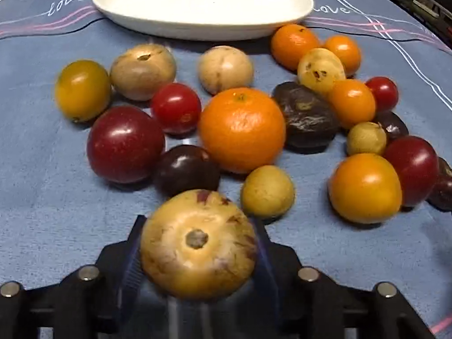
**What width must the gripper clear to close on the tan fruit at (198, 242)? Reply in plain English.**
My estimate is 1.7 inches.

**Which is further off, the tan fruit at (198, 242) or the large orange at (242, 128)? Reply in plain English.**
It would be the large orange.

**How far from the camera would you say the red tomato at (176, 107) is? Reply in plain English.**
It's about 5.8 inches away.

**Distance of the large orange at (242, 128) relative to the red tomato at (176, 107)? Reply in plain English.**
The distance is about 1.7 inches.

